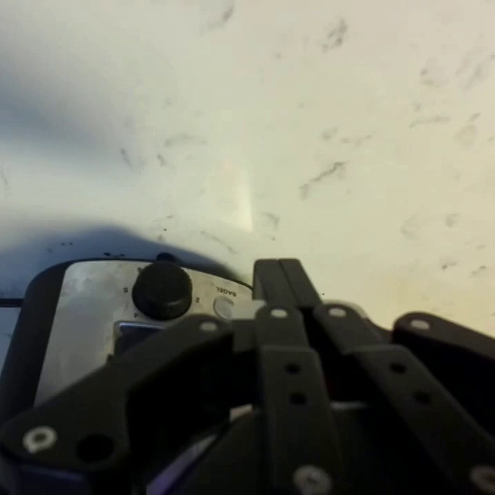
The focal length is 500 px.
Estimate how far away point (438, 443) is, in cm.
7.5
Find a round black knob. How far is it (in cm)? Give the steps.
Pixel: (162, 286)
Opposite edges: (132, 290), (192, 290)
Size in the image = 192 − 132 = 60 px
Actual size ≈ 2.7 cm
Depth = focal length × actual size ÷ size in the image = 500 × 2.7 ÷ 60 = 22.5 cm
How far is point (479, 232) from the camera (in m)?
0.259
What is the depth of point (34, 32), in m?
0.194
